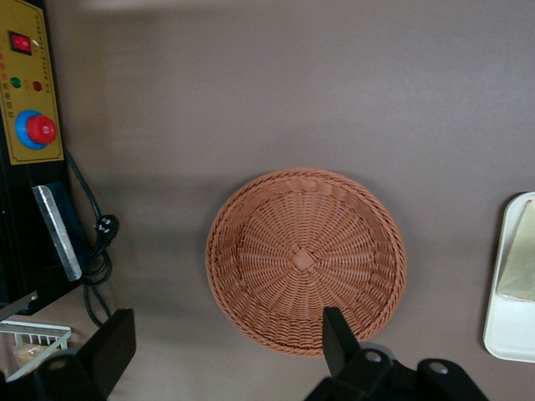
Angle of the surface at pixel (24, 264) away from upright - 4°
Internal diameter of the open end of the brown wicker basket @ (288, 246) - 274 mm
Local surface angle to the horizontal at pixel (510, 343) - 9°
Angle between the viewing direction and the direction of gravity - 15°
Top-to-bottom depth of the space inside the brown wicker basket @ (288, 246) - 44 mm
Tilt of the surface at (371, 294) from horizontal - 50°
